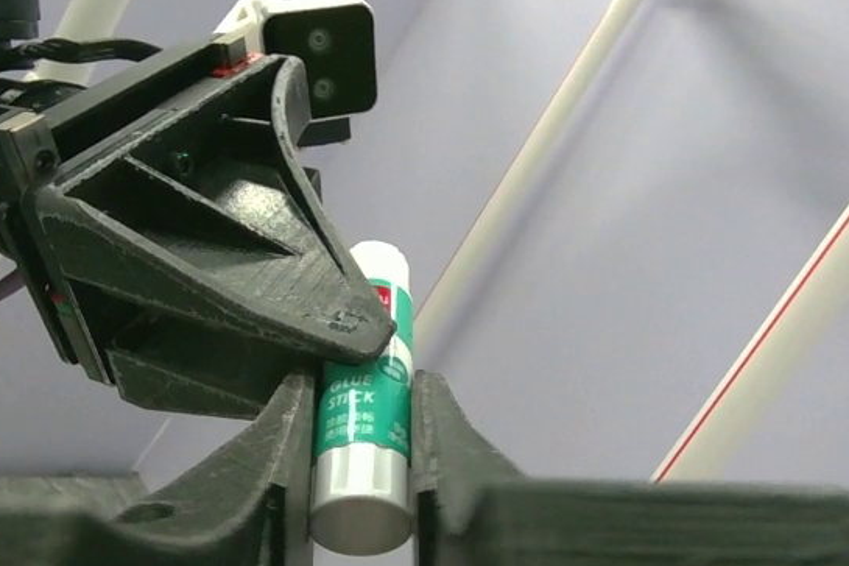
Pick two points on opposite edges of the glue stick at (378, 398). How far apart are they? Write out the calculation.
Real size ~ 1.7 cm
Edges: (321, 398), (410, 399)
Size in pixels = sqrt((410 - 321)**2 + (399 - 398)**2) = 89 px
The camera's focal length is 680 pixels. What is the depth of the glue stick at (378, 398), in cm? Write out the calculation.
Depth = focal length * real size / size in pixels = 680 * 1.7 / 89 = 13.0 cm
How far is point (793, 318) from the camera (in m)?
0.340
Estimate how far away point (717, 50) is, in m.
0.638
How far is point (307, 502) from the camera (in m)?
0.106
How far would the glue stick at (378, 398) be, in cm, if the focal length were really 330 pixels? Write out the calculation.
Depth = focal length * real size / size in pixels = 330 * 1.7 / 89 = 6.3 cm
